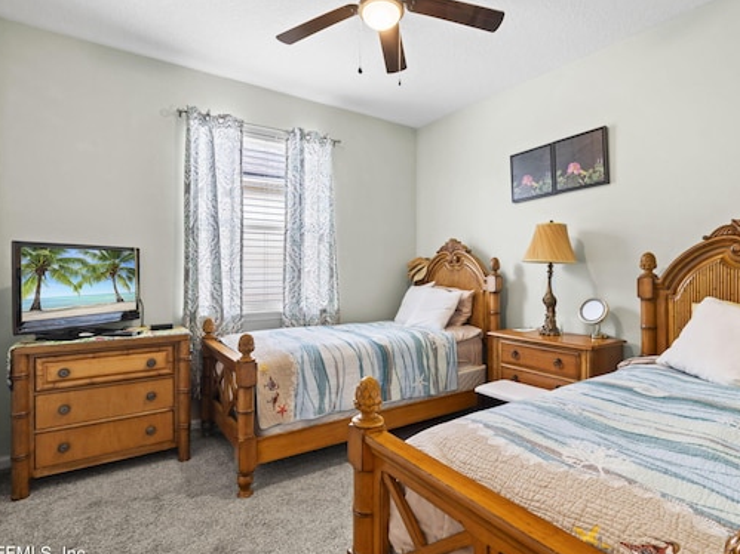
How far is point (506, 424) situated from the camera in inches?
51.8

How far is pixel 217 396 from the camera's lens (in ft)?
10.1

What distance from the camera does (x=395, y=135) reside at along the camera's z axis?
176 inches

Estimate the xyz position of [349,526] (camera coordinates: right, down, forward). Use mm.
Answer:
(-94, 1193, 2116)

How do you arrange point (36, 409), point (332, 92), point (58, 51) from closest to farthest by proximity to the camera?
point (36, 409) → point (58, 51) → point (332, 92)

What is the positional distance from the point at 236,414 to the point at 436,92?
2.95 meters

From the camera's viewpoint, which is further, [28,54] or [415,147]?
[415,147]

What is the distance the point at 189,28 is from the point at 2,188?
1.52m

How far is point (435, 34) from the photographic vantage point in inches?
109

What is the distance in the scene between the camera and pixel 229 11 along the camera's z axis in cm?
259

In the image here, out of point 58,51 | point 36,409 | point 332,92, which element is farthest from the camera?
point 332,92

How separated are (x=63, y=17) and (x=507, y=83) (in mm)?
3111

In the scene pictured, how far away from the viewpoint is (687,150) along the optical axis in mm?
2447

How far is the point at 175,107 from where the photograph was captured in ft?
11.0

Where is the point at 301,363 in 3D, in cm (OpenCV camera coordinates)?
(-40, 52, 264)

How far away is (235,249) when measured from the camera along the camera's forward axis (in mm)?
3503

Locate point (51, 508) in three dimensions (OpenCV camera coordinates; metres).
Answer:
(-1.62, 1.18, 2.35)

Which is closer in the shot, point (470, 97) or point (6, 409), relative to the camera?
point (6, 409)

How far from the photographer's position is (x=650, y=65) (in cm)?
262

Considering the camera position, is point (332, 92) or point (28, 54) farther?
point (332, 92)

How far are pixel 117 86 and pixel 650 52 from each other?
359 cm

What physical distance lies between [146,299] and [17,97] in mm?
1485

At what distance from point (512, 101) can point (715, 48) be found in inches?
57.2
